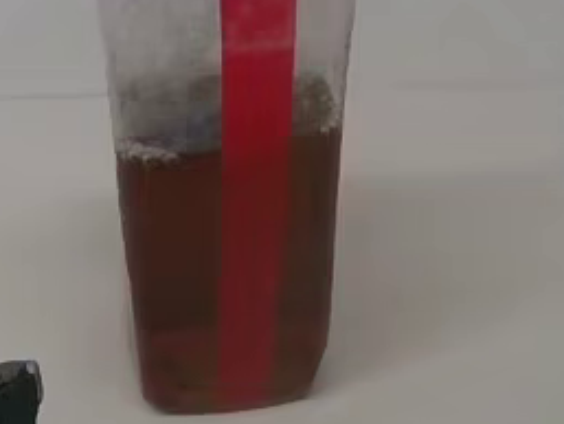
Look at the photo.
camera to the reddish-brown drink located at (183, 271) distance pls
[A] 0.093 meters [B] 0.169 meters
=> [B]
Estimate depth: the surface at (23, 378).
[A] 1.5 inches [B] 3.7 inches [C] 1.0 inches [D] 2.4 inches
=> [B]
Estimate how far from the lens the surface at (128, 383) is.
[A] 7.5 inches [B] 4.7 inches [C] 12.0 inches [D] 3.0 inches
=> [A]
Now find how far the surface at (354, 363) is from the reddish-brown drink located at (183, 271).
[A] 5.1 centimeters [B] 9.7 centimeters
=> [A]
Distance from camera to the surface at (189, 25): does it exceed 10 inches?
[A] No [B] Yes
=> [A]
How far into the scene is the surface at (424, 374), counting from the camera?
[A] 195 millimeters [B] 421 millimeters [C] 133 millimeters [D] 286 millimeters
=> [A]
